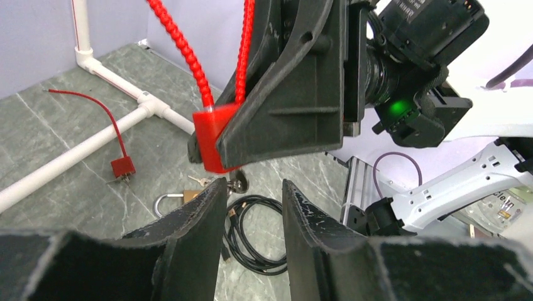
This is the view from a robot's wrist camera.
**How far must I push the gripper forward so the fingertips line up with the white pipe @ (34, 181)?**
5.5 inches

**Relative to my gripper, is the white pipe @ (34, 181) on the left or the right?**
left

